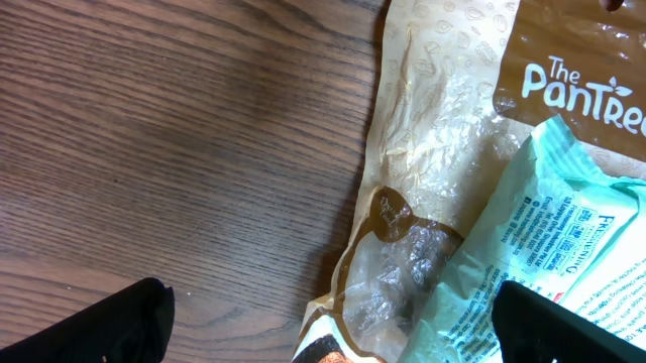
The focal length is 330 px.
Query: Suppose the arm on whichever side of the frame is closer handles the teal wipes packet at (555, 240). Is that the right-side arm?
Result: yes
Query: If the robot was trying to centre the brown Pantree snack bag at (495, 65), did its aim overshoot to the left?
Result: yes
